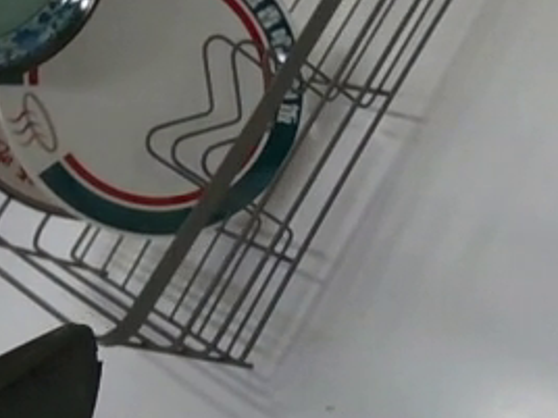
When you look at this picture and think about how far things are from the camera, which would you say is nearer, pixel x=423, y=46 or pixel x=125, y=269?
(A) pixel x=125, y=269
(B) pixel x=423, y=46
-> (B)
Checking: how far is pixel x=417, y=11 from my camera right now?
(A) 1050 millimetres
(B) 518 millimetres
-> (B)
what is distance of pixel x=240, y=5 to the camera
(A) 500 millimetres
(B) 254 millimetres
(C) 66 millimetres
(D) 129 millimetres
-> (A)
